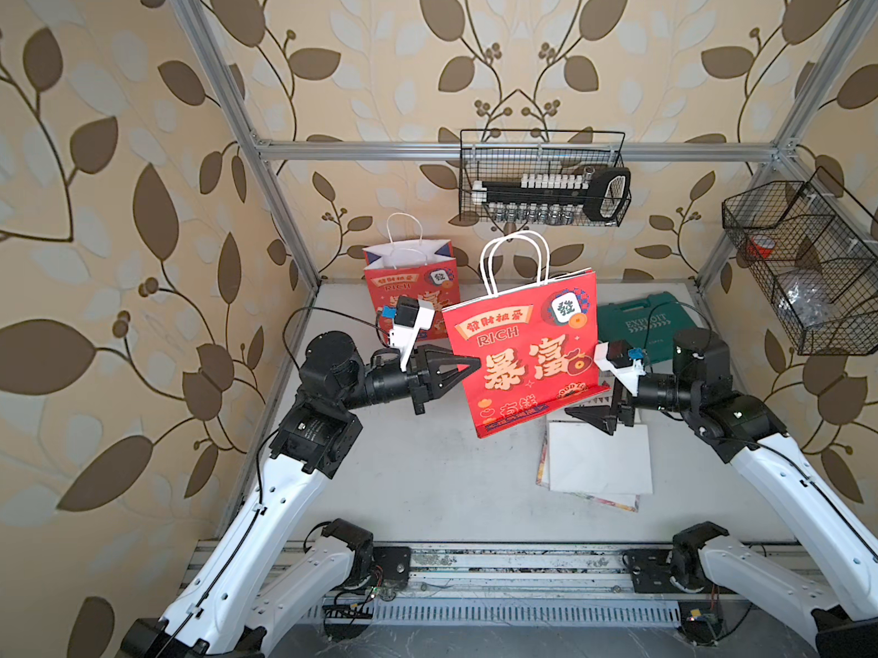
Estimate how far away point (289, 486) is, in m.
0.450
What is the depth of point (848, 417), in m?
0.773
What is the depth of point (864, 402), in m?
0.741
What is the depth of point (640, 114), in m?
0.881
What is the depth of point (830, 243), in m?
0.768
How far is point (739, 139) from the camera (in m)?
0.925
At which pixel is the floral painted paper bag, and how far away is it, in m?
(629, 502), 0.830 m
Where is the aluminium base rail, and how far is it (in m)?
(611, 584), 0.746 m
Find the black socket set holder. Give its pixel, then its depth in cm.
(604, 194), 85.3 cm
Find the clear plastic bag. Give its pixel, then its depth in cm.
(805, 302), 71.3 cm
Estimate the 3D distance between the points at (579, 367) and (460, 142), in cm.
57.6
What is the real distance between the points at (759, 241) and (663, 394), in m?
0.532
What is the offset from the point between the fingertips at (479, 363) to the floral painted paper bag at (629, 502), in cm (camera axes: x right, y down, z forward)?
30.1, 30.8, 25.3
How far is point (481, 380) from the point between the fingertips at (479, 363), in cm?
2.9
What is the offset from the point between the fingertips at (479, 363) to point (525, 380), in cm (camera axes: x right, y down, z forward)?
6.9, 3.0, 3.8
